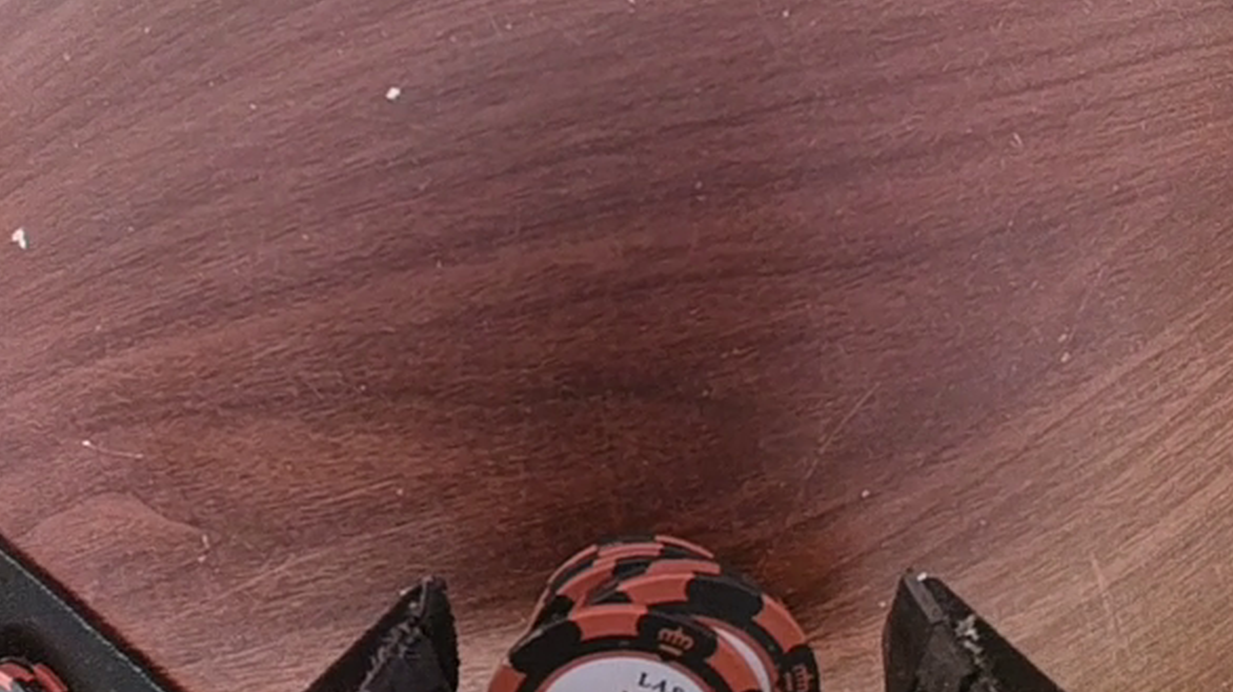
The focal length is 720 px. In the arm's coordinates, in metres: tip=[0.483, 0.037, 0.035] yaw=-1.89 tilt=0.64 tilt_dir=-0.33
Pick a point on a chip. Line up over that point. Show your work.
Chip: at (607, 678)
Going straight down, the gripper lands at: (678, 625)
Gap right in the picture ≈ -0.010 m
Gap up in the picture ≈ -0.004 m
Picture right, in the arm's axes = (cos(yaw), sin(yaw)) = (cos(-1.89), sin(-1.89)) = (-0.314, -0.949)
Picture up, in the arm's axes = (-sin(yaw), cos(yaw)) = (0.949, -0.314)
Move = gap right × picture right + gap up × picture up = -0.010 × (-0.314, -0.949) + (-0.004) × (0.949, -0.314) = (-0.001, 0.011) m
Target = tip + move = (0.483, 0.037) + (-0.001, 0.011) = (0.482, 0.048) m
Length of the move = √((-0.001)² + 0.011²) = 0.011 m
Lined up before moving (within 0.02 m)? 0.011 < 0.02, so yes
